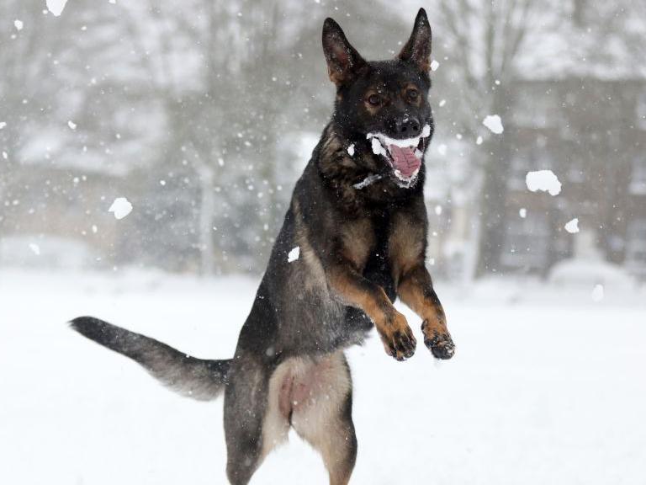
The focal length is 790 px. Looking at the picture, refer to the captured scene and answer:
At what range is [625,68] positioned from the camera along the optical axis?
2060 cm

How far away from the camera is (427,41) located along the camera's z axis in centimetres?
378

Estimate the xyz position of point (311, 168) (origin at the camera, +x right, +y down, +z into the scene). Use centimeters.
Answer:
(-5, -35, 381)

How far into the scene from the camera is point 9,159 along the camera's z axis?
2155cm

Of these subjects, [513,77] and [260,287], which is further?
[513,77]

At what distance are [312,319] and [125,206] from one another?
156cm

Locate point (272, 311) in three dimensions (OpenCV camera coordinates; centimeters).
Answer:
(-24, 33, 380)

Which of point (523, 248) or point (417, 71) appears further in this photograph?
point (523, 248)

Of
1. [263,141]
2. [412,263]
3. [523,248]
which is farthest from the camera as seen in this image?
[523,248]

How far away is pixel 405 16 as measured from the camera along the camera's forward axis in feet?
60.2

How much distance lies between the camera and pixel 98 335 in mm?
3849

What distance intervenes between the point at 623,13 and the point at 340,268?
66.5 feet

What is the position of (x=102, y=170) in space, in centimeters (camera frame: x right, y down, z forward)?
(-625, -204, 2264)

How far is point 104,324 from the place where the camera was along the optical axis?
3.88 meters

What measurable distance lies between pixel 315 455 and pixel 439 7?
17645 mm

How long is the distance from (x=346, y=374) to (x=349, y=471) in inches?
18.6

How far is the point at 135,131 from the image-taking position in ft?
71.0

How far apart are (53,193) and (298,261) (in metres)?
20.4

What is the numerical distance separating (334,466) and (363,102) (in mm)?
1751

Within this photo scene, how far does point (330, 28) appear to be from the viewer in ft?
12.0

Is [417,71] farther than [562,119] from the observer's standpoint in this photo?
No

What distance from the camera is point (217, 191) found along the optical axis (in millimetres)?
22317

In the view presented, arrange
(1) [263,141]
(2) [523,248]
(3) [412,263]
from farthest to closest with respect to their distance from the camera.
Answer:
(2) [523,248], (1) [263,141], (3) [412,263]
